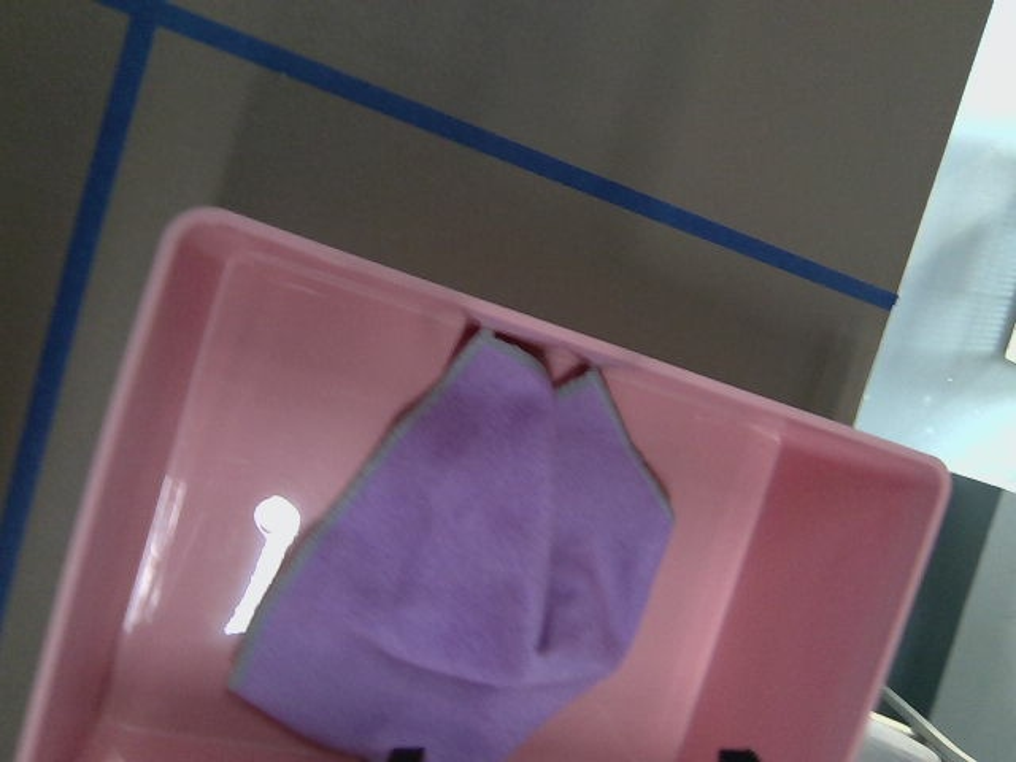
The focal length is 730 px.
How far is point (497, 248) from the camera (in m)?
0.351
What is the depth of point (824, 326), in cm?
40.8
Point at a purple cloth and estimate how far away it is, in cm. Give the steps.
Location: (478, 589)
Edge pixels: (353, 481), (602, 679)
Apparent span = sqrt((602 - 353)^2 + (679 - 481)^2) = 318 px
Real span ≈ 16.7 cm
Depth = focal length * real span / apparent span = 730 * 16.7 / 318 = 38.3 cm
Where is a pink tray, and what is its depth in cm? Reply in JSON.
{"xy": [192, 399], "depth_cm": 31.7}
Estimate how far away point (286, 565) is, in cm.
34.2
